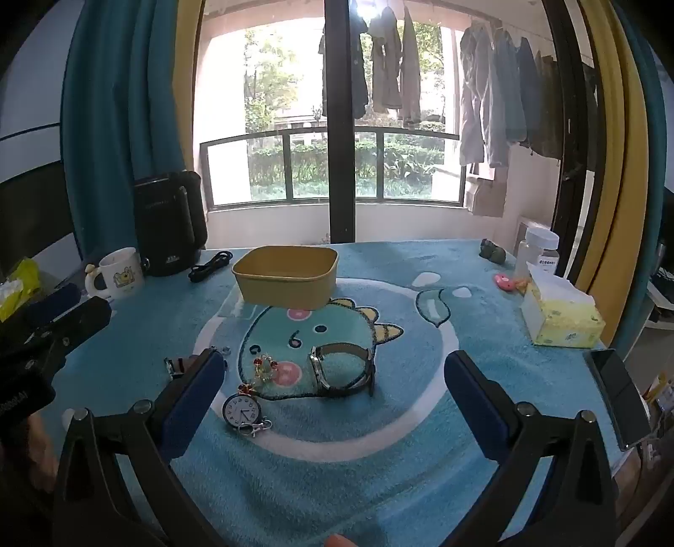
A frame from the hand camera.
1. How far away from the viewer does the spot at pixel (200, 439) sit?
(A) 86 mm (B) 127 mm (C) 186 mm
C
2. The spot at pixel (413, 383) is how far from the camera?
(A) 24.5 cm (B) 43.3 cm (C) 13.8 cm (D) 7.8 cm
A
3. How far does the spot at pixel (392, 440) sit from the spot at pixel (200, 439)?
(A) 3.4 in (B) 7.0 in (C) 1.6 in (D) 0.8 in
B
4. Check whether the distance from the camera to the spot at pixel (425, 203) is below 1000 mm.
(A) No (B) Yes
A
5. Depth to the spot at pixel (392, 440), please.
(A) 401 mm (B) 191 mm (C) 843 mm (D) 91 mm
B
